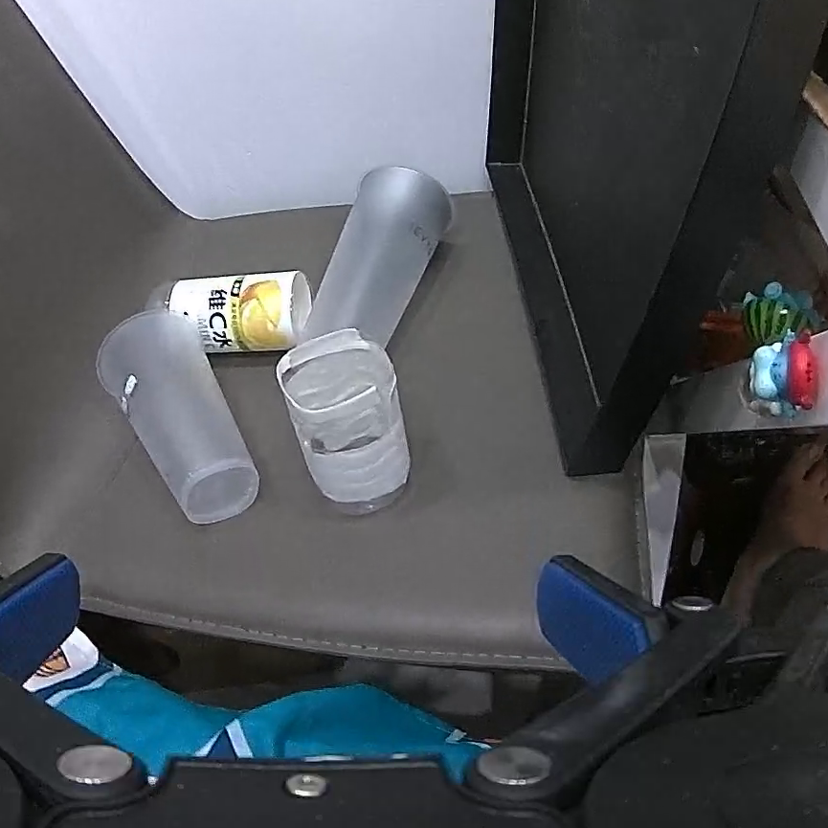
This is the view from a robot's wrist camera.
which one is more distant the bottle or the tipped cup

The bottle is further.

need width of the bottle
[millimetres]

Something like 61mm.

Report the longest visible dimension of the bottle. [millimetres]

close to 95mm

